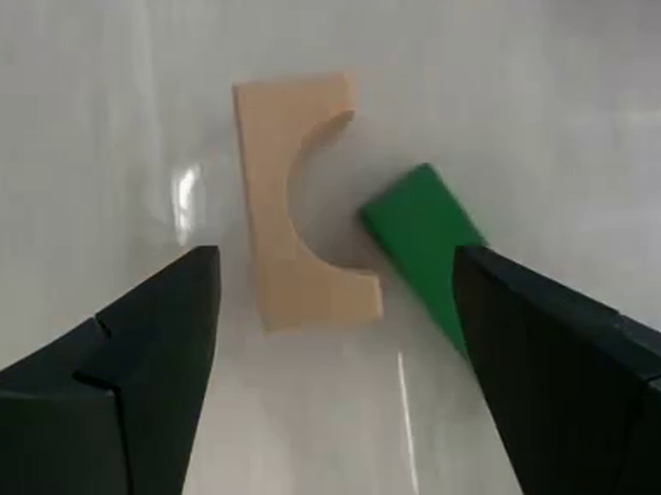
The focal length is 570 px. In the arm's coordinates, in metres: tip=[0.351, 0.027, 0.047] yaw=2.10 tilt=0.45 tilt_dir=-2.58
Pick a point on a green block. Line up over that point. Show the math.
Green block: at (428, 239)
Where the gripper would land: (341, 267)
Error right in the image ≈ 0.024 m
Error up in the image ≈ 0.008 m
Image right, in the arm's axes = (cos(yaw), sin(yaw)) = (cos(2.10), sin(2.10)) = (-0.505, 0.863)
Image up, in the arm's axes = (-sin(yaw), cos(yaw)) = (-0.863, -0.505)
Move = error right · image right + error up · image up = 0.024 · (-0.505, 0.863) + 0.008 · (-0.863, -0.505) = (-0.019, 0.017) m
Goal = tip + move = (0.351, 0.027) + (-0.019, 0.017) = (0.332, 0.044) m
Distance to move = √((-0.019)² + 0.017²) = 0.025 m
Lined up to begin with (within 0.02 m)? 0.025 ≥ 0.02, so no
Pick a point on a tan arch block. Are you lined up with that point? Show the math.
Tan arch block: at (274, 203)
Where the gripper would land: (341, 267)
Error right in the image ≈ -0.017 m
Error up in the image ≈ 0.016 m
Image right, in the arm's axes = (cos(yaw), sin(yaw)) = (cos(2.10), sin(2.10)) = (-0.505, 0.863)
Image up, in the arm's axes = (-sin(yaw), cos(yaw)) = (-0.863, -0.505)
Move = error right · image right + error up · image up = -0.017 · (-0.505, 0.863) + 0.016 · (-0.863, -0.505) = (-0.005, -0.023) m
Goal = tip + move = (0.351, 0.027) + (-0.005, -0.023) = (0.346, 0.004) m
Distance to move = √((-0.005)² + (-0.023)²) = 0.024 m
Lined up (within 0.02 m)? 0.024 ≥ 0.02, so no
